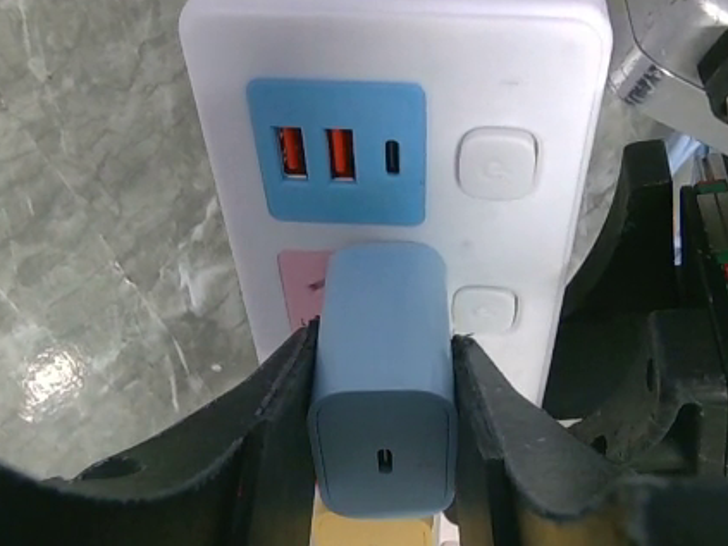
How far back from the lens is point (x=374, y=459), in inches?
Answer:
Roughly 5.0 inches from the viewpoint.
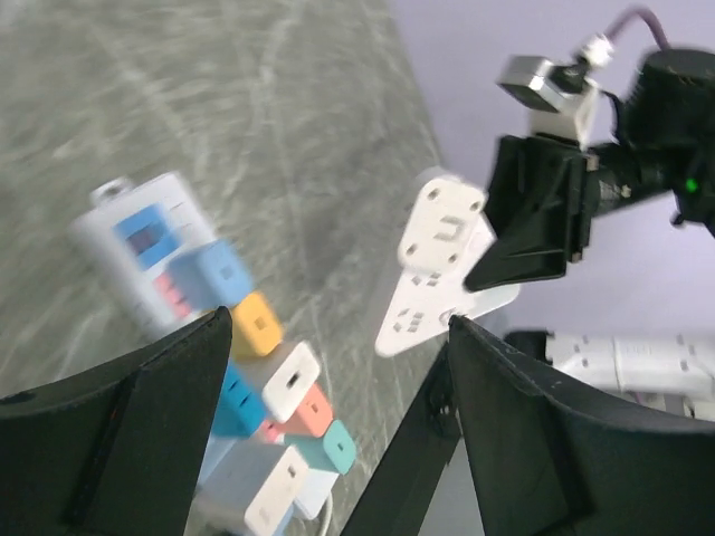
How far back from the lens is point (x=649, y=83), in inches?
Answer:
Roughly 12.2 inches from the viewpoint.
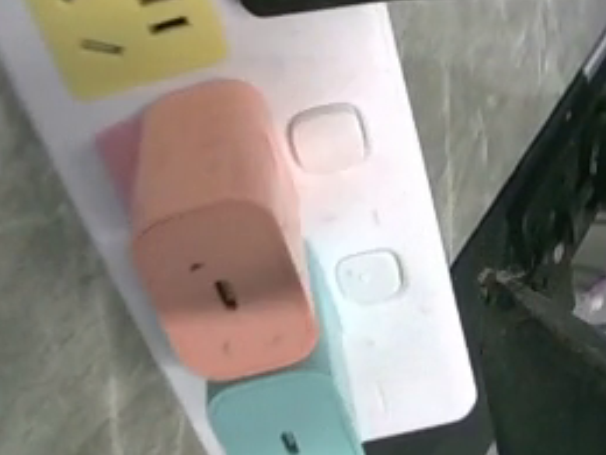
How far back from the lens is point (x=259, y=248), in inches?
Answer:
Roughly 6.3 inches from the viewpoint.
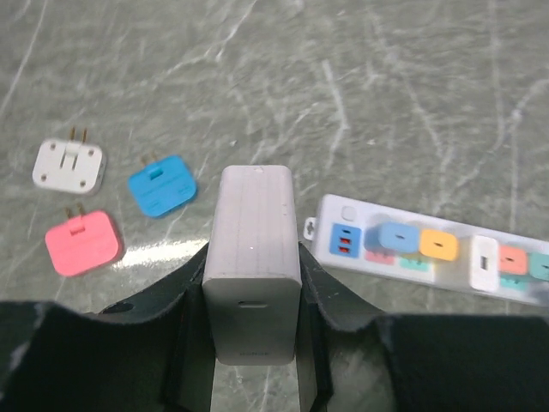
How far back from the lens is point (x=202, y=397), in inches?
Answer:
Roughly 4.1 inches from the viewpoint.
